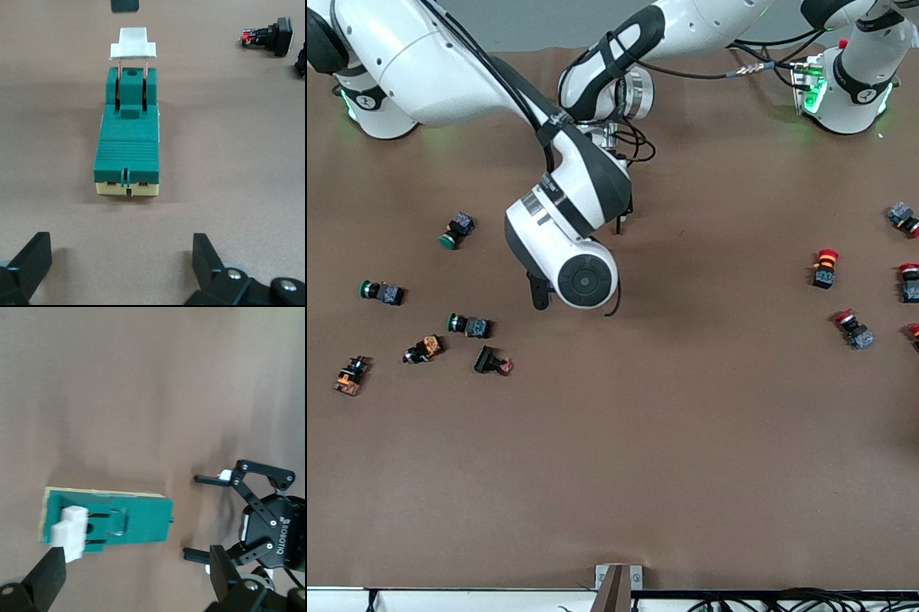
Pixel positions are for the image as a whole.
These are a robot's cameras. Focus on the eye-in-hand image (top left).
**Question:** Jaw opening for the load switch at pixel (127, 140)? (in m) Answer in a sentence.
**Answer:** The true width of the load switch at pixel (127, 140) is 0.044 meters.

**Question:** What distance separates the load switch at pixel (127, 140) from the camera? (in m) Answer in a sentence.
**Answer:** The z-distance from the camera to the load switch at pixel (127, 140) is 0.175 meters.

